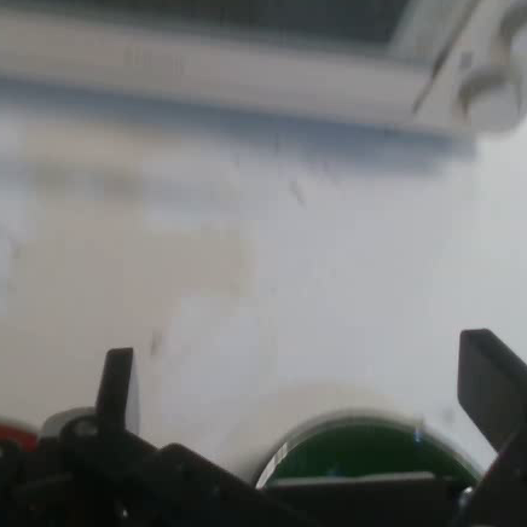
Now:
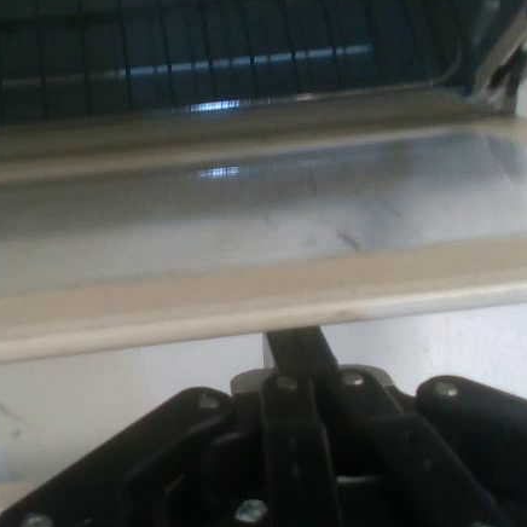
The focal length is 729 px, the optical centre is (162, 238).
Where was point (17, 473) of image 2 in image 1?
[15, 268]
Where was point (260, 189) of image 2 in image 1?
[239, 137]
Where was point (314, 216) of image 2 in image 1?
[274, 163]
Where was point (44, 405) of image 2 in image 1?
[46, 232]
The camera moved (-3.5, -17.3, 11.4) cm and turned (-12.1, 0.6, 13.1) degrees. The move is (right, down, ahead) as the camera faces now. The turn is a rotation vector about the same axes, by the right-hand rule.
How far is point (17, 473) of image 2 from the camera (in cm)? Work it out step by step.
Same point in image 1: (15, 268)
Lens distortion: small
With the camera's turn undone = (15, 268) rotated by (12.1, -0.6, -13.1) degrees = (-1, 148)
Parallax in y = 148 − 473 = -325 px
Pixels from centre = 148 − 238 = -90 px
Depth = (focal length × move down − pixels from centre × move ahead) / parallax = (729 × (-17.3) − (-90) × 11.4) / (-325) = (-12611.7 − (-1026)) / (-325) = -11585.7 / (-325) = 35.6 cm
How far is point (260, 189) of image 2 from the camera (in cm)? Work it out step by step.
Same point in image 1: (239, 137)
Lens distortion: small
With the camera's turn undone = (239, 137) rotated by (12.1, -0.6, -13.1) degrees = (191, -41)
Parallax in y = -41 − 189 = -230 px
Pixels from centre = -41 − 238 = -279 px
Depth = (focal length × move down − pixels from centre × move ahead) / parallax = (729 × (-17.3) − (-279) × 11.4) / (-230) = (-12611.7 − (-3180.6)) / (-230) = -9431.1 / (-230) = 41.0 cm
